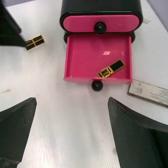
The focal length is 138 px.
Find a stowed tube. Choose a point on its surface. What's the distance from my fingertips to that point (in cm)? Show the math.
Where the fingertips would meet: pixel (72, 101), depth ~ 14.9 cm
Stowed tube: pixel (111, 68), depth ~ 36.5 cm
Ahead = object depth - fingertip depth = 36.5 - 14.9 = 21.6 cm
Right of the fingertips ~ 9.5 cm
Down from the fingertips ~ -6.3 cm
Straight-line distance = sqrt(ahead**2 + right**2 + down**2) = sqrt(21.6**2 + 9.5**2 + (-6.3)**2) = 24.4 cm
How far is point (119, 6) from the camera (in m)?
0.30
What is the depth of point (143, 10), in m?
0.54
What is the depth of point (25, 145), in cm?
12.4
